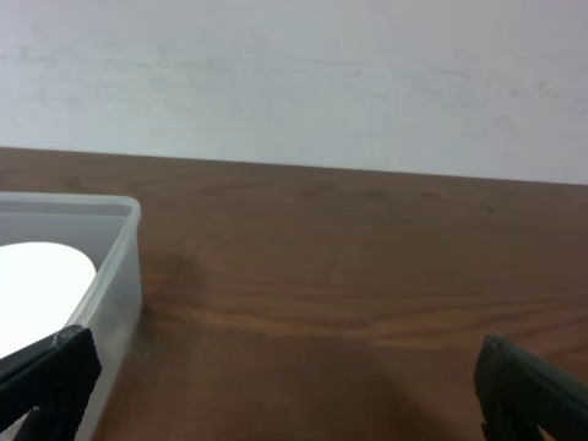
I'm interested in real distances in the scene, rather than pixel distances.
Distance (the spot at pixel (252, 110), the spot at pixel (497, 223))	35.7 cm
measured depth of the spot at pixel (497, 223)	49.9 cm
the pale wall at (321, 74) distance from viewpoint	53.9 cm
